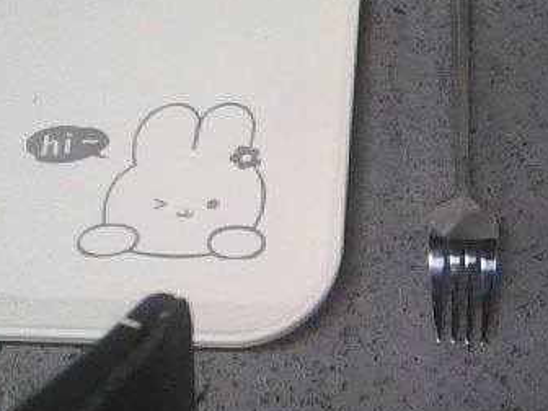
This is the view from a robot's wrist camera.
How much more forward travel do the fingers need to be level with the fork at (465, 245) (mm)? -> 149
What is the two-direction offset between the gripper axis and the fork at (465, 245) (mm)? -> right by 30, down by 66
